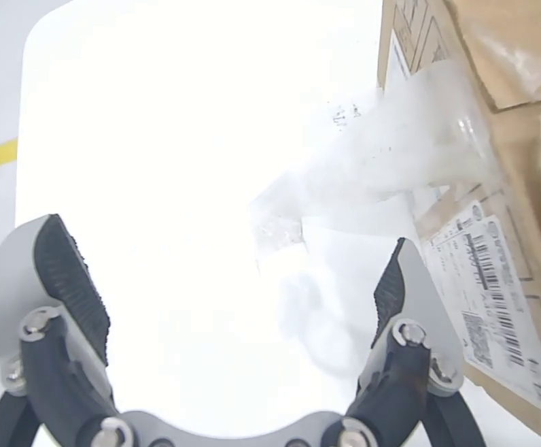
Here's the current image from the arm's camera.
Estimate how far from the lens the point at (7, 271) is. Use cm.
About 7 centimetres from the camera.
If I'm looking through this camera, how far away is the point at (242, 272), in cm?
It's about 30 centimetres away.
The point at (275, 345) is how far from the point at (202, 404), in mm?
Somewhere around 89 millimetres.
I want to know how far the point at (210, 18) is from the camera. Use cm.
The camera is 35 centimetres from the point at (210, 18).
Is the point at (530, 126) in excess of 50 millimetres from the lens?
Yep.
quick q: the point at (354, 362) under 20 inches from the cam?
Yep.
